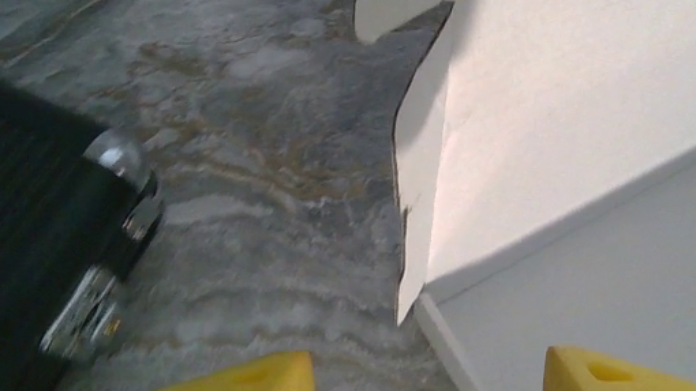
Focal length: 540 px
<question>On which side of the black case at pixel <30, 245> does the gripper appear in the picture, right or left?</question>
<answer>right</answer>
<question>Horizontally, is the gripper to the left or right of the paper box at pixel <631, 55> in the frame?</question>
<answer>left</answer>
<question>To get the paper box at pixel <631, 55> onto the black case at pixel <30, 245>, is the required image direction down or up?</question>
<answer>down</answer>
